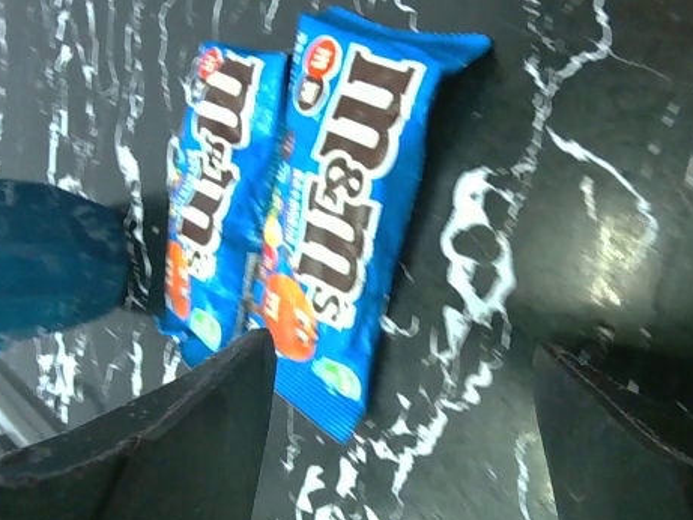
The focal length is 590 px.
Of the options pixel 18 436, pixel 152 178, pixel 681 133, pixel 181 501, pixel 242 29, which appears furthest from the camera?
pixel 18 436

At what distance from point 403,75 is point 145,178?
7.21 inches

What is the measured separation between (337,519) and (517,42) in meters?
0.17

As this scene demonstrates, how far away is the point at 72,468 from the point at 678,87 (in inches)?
5.41

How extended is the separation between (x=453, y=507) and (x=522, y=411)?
42 millimetres

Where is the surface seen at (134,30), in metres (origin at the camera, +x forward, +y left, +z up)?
(0.307, 0.105, 0.114)

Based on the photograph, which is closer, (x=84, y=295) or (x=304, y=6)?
(x=304, y=6)

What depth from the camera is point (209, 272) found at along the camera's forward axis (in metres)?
0.22

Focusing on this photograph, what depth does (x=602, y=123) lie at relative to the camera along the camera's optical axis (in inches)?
5.54

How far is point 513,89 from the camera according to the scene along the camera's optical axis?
15.8 cm

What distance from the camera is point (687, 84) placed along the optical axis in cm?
12.6

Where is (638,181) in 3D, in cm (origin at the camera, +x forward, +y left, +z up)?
(13.5, -6.9, 1.9)

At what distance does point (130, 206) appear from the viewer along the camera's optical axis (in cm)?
31.7

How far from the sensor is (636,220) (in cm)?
13.5

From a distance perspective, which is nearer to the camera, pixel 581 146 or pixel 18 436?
pixel 581 146

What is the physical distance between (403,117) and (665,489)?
0.12 m

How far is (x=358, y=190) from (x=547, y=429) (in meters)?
0.09

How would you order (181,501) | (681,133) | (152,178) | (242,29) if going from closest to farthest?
1. (181,501)
2. (681,133)
3. (242,29)
4. (152,178)

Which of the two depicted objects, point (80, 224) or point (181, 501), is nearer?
point (181, 501)

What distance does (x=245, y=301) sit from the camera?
222 millimetres

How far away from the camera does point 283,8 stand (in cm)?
22.6

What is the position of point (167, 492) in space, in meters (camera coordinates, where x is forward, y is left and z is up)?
(0.088, 0.026, -0.034)

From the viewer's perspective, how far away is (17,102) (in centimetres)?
42.9
